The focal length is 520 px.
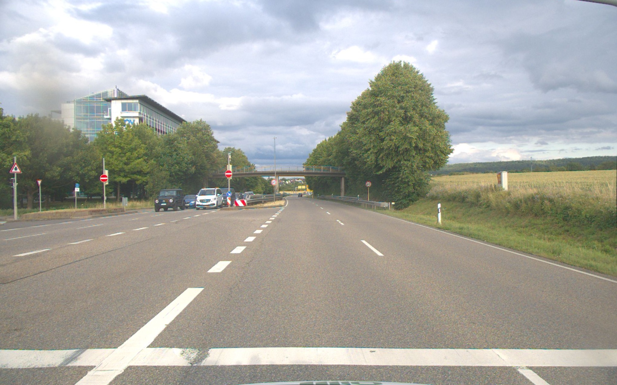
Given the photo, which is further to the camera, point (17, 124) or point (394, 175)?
point (17, 124)

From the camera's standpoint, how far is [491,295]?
769 centimetres

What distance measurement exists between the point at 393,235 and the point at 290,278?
33.1 feet

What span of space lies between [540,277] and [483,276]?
1055mm

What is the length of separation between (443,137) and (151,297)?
42.9 meters

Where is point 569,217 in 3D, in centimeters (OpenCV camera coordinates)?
(1002, 104, 2028)

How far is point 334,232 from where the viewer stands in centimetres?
1970

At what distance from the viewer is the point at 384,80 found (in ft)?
157

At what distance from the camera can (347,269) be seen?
1022cm

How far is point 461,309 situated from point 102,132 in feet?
254

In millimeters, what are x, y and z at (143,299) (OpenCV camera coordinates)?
(-2419, 1496, 7367)

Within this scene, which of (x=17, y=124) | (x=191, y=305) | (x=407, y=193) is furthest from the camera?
(x=17, y=124)

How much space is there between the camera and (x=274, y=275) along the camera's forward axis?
9447mm

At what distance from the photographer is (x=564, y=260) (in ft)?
39.4

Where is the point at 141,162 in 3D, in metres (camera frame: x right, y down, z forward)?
(-25.67, -3.79, 77.21)

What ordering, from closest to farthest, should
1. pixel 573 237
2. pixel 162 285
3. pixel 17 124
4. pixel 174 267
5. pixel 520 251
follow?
pixel 162 285, pixel 174 267, pixel 520 251, pixel 573 237, pixel 17 124

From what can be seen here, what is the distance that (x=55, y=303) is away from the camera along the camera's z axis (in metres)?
7.07

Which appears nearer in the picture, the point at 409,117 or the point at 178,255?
the point at 178,255

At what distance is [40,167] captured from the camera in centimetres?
5459

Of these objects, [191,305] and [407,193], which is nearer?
[191,305]

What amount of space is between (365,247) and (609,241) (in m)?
8.06

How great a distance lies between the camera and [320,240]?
16390mm

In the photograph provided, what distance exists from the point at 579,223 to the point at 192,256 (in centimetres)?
1446
